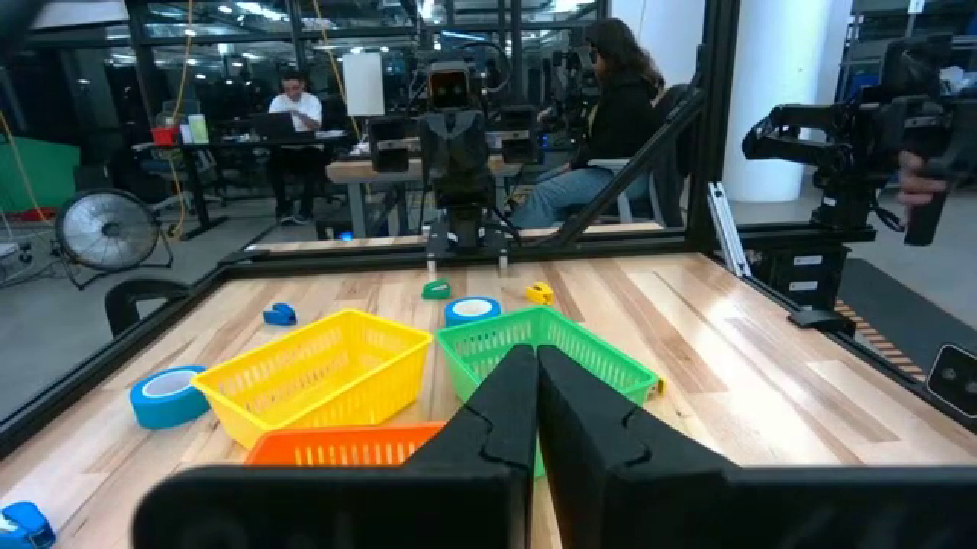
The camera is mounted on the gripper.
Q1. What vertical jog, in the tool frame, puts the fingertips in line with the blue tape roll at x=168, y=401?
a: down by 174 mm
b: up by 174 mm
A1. a: down by 174 mm

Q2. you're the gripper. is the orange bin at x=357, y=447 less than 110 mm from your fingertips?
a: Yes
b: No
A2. b: No

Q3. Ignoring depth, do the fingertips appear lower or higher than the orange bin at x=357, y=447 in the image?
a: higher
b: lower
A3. a: higher

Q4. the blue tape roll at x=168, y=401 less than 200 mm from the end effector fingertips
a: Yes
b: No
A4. b: No

